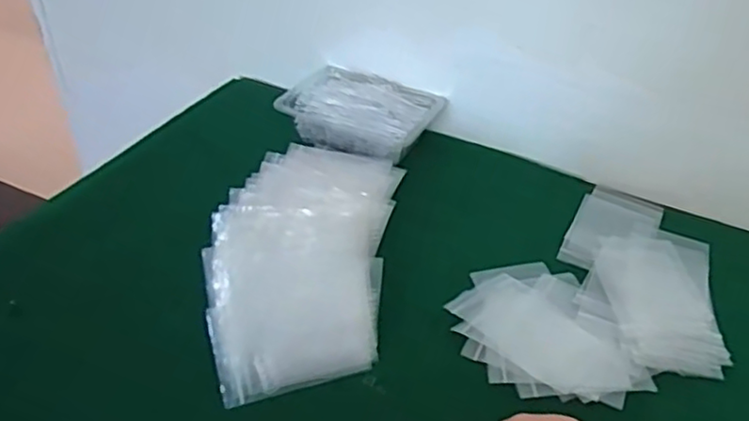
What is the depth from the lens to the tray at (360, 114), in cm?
82.2
